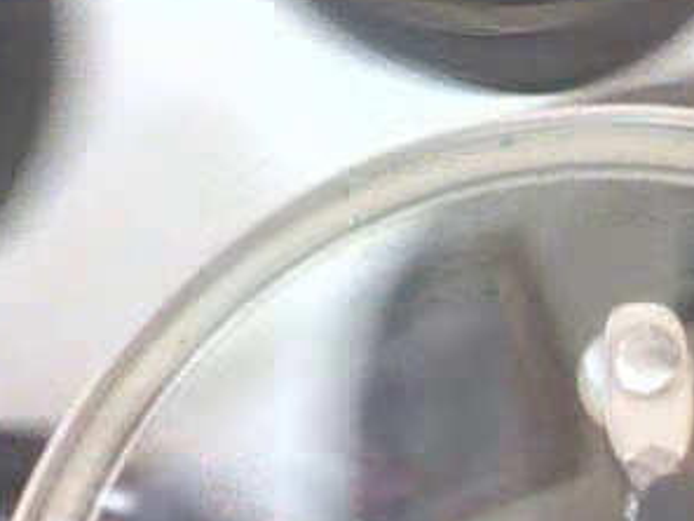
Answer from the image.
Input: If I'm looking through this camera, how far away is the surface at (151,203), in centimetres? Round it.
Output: 40 cm
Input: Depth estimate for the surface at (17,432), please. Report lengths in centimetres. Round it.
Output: 38 cm
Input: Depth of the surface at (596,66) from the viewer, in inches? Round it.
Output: 16 in
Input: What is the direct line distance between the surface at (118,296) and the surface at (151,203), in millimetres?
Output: 29 mm
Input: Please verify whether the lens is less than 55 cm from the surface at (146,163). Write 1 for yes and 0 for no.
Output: 1
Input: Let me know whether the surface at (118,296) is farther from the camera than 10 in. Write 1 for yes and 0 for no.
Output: 1
